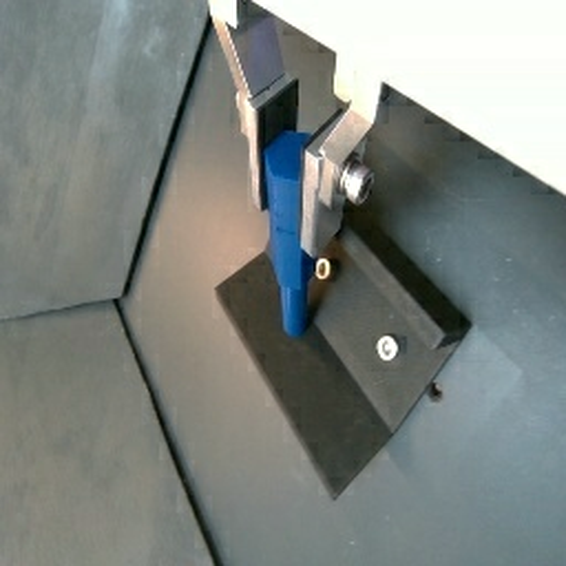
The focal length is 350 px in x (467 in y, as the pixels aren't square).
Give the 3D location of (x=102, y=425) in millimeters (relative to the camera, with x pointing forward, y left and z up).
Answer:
(332, 169, -104)

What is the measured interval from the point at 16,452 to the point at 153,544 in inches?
6.39

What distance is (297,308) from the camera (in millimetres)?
193

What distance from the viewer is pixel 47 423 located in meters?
0.340

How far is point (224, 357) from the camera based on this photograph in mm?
278

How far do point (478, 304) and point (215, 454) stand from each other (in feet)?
0.704

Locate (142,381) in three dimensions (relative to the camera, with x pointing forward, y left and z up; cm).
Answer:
(34.9, 13.6, -7.5)

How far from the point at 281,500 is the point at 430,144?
192mm

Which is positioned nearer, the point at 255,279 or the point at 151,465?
the point at 255,279

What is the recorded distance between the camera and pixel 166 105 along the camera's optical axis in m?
0.309

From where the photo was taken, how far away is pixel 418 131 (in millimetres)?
179

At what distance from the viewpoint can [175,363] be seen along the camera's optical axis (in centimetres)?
32.3

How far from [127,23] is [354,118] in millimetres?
269

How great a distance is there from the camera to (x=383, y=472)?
19.0 centimetres

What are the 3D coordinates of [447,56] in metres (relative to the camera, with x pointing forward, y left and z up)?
(0.062, -0.031, 0.031)

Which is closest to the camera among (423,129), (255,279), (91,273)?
(423,129)

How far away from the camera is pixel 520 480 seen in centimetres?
14.9

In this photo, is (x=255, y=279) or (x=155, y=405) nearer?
(x=255, y=279)

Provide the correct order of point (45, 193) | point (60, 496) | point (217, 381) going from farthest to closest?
point (45, 193)
point (60, 496)
point (217, 381)

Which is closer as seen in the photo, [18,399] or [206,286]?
[206,286]

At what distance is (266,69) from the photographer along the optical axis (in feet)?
0.414

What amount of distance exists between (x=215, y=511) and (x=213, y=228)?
0.576 feet

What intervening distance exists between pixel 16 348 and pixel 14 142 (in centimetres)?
17.0
